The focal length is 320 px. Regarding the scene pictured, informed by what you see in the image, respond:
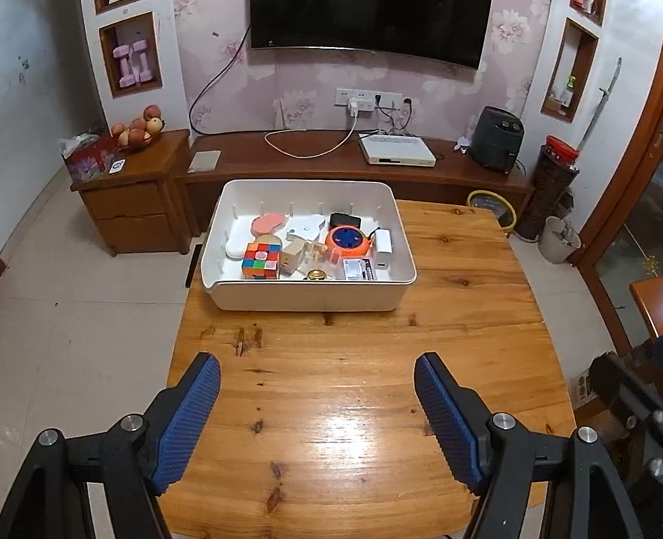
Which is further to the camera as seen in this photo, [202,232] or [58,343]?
[202,232]

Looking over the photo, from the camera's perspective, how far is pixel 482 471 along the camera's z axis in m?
0.062

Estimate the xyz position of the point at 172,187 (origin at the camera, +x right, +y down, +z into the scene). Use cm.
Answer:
(-65.0, -33.9, 115.9)

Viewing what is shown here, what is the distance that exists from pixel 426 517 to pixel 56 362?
57.07 inches

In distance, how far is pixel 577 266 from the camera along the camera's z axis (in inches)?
59.99

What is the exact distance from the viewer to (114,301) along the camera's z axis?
1174 millimetres

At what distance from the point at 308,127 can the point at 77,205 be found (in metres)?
1.591

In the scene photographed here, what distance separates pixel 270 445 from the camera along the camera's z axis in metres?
0.350

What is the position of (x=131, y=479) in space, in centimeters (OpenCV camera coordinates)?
(-4.5, 4.9, 5.0)

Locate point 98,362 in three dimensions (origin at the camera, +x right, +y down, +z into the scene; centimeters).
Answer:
(-92.8, 37.2, 98.1)

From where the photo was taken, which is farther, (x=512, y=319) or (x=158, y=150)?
(x=158, y=150)

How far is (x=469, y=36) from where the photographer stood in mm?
1055

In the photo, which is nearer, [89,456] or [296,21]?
[89,456]

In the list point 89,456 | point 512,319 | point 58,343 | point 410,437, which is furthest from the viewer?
point 58,343

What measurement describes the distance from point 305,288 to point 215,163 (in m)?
1.069

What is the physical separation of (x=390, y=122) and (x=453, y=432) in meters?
1.626

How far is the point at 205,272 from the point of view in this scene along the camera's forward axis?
429 millimetres

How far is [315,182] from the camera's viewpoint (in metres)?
0.566

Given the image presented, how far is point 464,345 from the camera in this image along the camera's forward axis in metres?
0.465

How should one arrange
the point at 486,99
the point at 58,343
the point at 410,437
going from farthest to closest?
the point at 486,99, the point at 58,343, the point at 410,437

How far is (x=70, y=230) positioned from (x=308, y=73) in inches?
64.24

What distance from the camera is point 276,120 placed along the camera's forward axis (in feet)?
4.694

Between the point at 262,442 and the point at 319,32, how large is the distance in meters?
1.402
